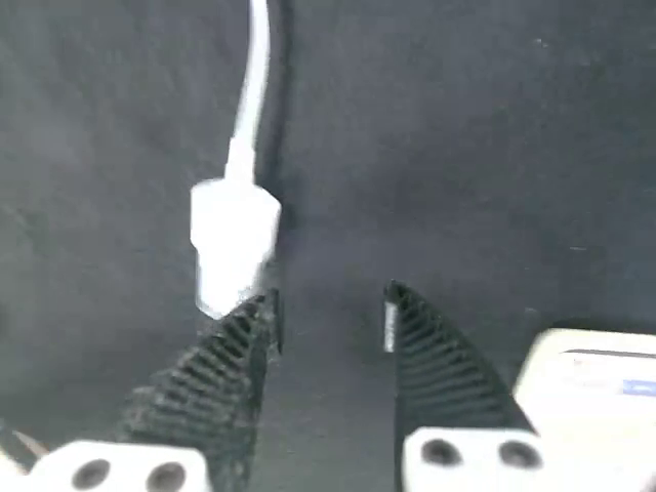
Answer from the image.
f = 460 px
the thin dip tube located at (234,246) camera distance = 15.6 centimeters
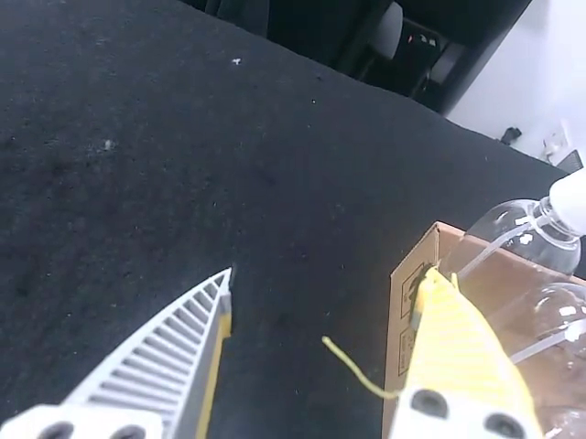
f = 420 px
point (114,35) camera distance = 33.7 centimeters
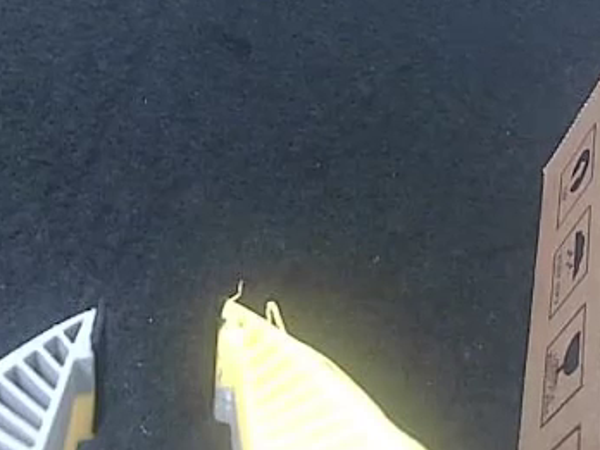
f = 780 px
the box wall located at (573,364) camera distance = 19.2 centimeters
